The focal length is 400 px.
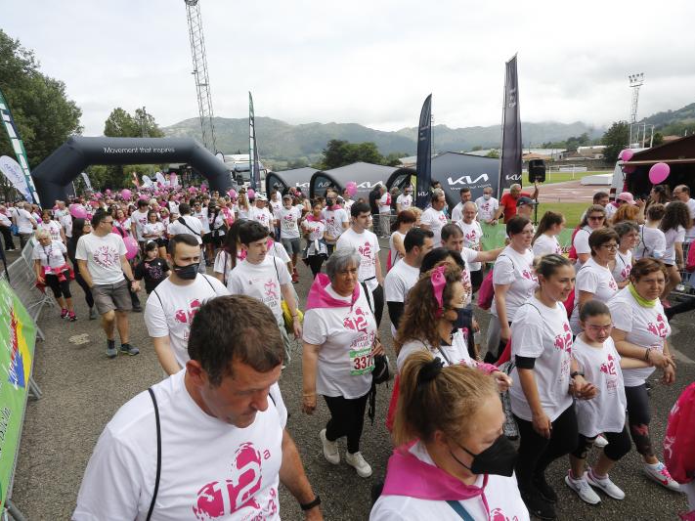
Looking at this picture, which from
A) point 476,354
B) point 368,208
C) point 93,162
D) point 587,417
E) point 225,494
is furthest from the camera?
point 93,162

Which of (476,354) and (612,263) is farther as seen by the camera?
(612,263)

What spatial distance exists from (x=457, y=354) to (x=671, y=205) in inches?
207

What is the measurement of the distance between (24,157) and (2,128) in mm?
17758

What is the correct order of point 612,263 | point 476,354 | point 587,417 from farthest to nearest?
1. point 612,263
2. point 476,354
3. point 587,417

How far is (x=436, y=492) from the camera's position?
1.26 m

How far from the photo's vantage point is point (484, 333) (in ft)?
19.8

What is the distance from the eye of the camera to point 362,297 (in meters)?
3.05

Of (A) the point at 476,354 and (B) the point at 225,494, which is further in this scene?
(A) the point at 476,354

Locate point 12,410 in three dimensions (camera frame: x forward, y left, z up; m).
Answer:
(3.69, 3.03, -1.35)

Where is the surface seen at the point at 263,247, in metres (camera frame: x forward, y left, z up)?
(3.80, 0.79, 0.12)

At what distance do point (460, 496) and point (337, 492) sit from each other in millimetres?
2068

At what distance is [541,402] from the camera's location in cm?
257

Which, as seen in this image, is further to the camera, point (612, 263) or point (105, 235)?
point (105, 235)

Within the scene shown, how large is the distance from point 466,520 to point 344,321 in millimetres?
1696

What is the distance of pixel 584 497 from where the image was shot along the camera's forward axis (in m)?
2.83

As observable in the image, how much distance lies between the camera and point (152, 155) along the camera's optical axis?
2077 cm

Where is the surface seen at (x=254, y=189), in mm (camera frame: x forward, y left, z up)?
(23005, 5302, 4087)

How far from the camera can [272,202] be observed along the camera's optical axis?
441 inches

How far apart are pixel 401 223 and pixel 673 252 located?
13.4 ft

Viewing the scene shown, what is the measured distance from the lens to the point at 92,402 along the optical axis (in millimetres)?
4589

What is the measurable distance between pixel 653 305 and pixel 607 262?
832mm

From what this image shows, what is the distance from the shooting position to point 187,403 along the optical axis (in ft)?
4.66
